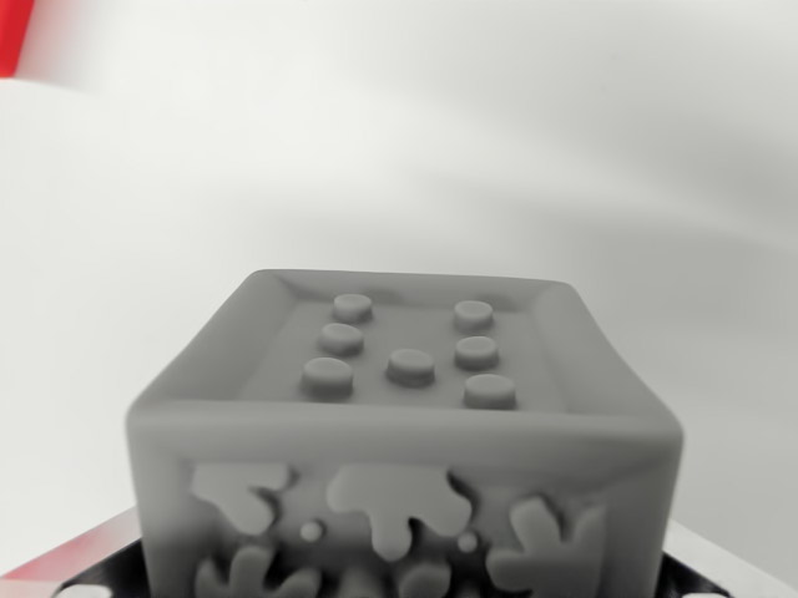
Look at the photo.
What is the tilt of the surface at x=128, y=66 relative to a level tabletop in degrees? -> 0 degrees
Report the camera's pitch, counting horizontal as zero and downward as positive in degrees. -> 74 degrees
